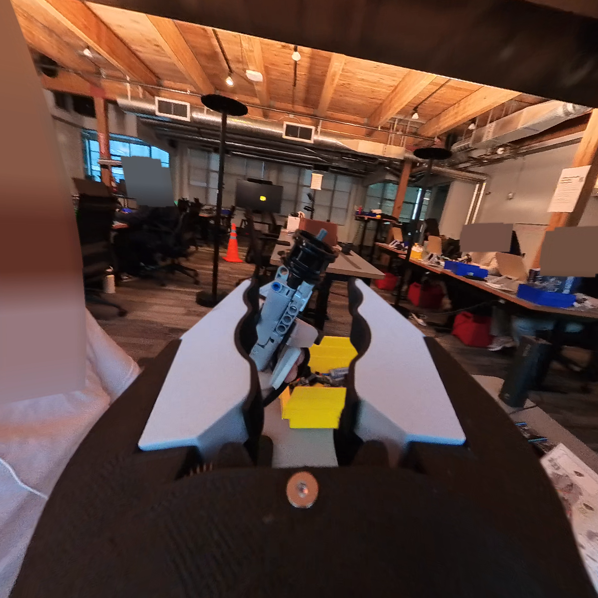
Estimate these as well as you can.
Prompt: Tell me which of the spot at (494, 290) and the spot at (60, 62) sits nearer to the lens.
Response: the spot at (494, 290)

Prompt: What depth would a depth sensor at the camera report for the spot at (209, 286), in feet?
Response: approx. 11.7ft

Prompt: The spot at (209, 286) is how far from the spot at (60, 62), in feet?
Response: approx. 17.0ft

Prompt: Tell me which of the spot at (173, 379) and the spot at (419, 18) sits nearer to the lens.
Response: the spot at (173, 379)

